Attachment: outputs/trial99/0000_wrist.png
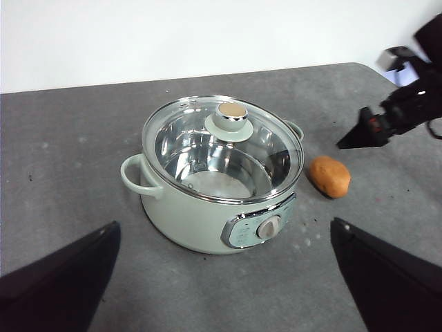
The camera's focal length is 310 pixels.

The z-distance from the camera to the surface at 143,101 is 28.9 inches.
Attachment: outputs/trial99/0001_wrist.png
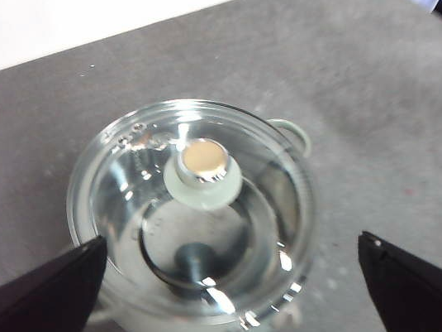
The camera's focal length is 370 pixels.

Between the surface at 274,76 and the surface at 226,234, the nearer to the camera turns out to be the surface at 226,234.
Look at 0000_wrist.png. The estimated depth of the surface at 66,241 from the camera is 18.0 inches.
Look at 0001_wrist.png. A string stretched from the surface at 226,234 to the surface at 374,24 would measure 23.8 inches.
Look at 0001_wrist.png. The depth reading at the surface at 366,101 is 26.1 inches.
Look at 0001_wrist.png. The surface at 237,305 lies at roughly 12.4 inches from the camera.
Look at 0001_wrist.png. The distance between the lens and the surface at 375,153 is 23.5 inches.
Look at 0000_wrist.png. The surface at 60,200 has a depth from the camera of 19.9 inches.
